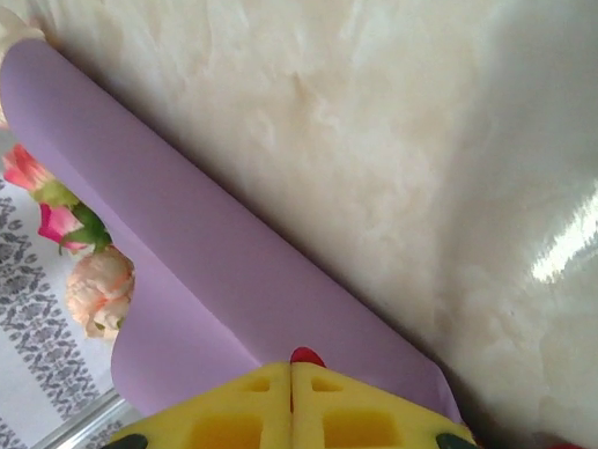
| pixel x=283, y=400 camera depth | 7.4 cm |
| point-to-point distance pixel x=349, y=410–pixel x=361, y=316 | 9.8 cm |
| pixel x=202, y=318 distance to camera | 16.9 cm |
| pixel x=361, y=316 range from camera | 16.9 cm |
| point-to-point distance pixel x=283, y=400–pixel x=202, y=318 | 10.0 cm |
